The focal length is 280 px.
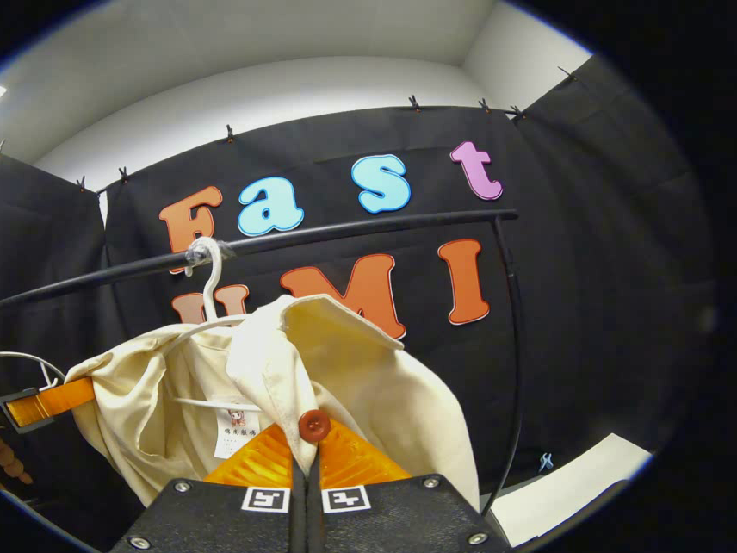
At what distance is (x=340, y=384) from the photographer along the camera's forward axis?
0.17 metres

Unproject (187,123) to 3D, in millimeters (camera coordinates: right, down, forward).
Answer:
(-818, -891, 941)

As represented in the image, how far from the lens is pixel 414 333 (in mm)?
890

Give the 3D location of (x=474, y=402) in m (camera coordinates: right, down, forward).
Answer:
(0.420, 0.501, 0.865)

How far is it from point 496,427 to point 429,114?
4.901 feet

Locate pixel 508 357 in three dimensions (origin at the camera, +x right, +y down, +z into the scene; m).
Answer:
(0.541, 0.319, 0.898)

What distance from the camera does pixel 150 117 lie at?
92.2 centimetres

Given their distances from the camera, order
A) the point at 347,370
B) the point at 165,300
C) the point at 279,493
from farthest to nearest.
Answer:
the point at 165,300, the point at 347,370, the point at 279,493

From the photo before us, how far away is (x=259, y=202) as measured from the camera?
2.954 ft

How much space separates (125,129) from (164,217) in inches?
34.90

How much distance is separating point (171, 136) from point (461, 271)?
4.785 ft

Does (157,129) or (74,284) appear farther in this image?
(157,129)

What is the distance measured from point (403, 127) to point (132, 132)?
56.43 inches

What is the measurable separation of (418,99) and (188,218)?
49.23 inches

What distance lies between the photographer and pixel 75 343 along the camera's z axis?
580 millimetres

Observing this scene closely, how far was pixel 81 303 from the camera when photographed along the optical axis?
619 millimetres

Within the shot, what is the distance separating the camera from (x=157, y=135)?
3.002 feet

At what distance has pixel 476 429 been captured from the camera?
85.1 cm

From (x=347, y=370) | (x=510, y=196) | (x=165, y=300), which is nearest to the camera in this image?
(x=347, y=370)

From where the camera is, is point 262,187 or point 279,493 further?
point 262,187

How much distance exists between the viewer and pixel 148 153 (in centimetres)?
89.8

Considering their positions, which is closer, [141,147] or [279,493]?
[279,493]

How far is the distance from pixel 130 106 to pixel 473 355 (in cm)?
242.2
